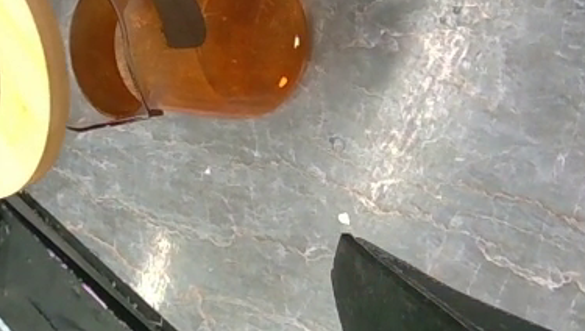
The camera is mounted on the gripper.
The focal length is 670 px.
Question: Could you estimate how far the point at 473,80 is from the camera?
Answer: 13.1 in, roughly.

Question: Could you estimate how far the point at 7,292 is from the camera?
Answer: 23.4 in, roughly.

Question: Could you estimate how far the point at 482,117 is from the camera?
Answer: 13.2 in, roughly.

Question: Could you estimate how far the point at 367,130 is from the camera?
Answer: 14.5 in, roughly.

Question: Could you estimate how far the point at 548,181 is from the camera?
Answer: 12.8 in, roughly.

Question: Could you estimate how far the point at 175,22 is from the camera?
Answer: 11.8 in, roughly.

